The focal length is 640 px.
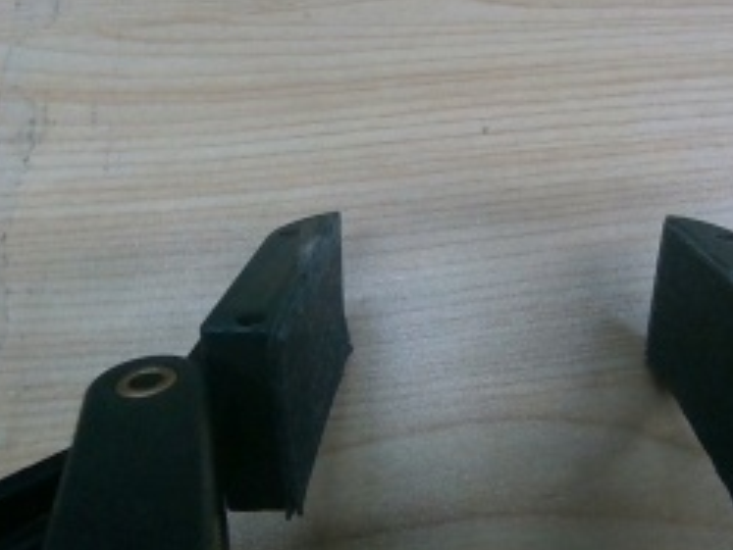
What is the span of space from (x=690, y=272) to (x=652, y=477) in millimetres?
35

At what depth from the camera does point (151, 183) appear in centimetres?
12.7

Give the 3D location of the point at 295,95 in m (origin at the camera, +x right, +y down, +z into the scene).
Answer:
(-0.014, -0.037, 0.133)

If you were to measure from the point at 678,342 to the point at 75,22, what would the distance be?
142 millimetres

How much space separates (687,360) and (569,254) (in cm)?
3.5

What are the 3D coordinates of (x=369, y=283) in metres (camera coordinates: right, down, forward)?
(0.001, 0.001, 0.114)

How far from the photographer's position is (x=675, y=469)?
95 mm

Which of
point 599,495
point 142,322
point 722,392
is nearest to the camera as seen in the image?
point 722,392

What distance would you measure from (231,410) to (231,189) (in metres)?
0.063

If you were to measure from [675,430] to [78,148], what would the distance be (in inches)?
4.82

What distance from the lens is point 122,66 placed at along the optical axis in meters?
0.141

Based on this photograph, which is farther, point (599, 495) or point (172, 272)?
point (172, 272)

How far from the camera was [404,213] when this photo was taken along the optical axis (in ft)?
0.391

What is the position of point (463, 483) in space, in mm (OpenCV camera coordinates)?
(15, 32, 98)

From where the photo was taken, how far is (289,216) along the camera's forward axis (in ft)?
0.397

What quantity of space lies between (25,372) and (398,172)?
73 millimetres

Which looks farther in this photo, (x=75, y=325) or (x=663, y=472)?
(x=75, y=325)

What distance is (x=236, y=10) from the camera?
146 millimetres

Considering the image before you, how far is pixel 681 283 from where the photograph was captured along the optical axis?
8.3 centimetres

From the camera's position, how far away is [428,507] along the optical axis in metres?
0.098

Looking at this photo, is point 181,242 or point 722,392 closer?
point 722,392

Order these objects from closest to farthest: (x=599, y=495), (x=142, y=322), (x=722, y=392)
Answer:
(x=722, y=392), (x=599, y=495), (x=142, y=322)

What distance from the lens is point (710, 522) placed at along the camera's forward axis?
9.2 centimetres
